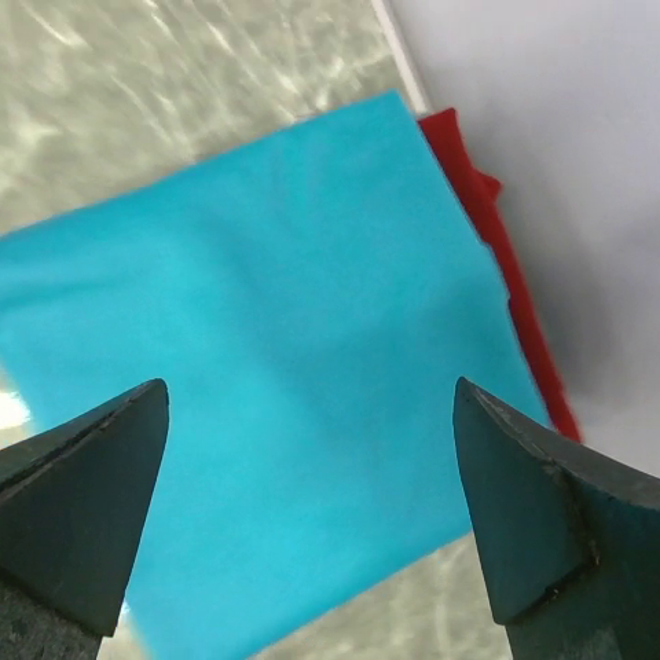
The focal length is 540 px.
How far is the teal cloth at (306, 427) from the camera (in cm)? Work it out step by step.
Physical span ≈ 20.7 cm
Edges: (170, 177), (387, 576)
Apparent span = √((387 − 170)² + (576 − 177)²) = 454 px
Distance from the camera = focal length × physical span / apparent span = 540 × 20.7 / 454 = 24.6 cm
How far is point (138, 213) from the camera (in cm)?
23.7
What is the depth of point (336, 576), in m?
0.239
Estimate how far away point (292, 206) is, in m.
0.253
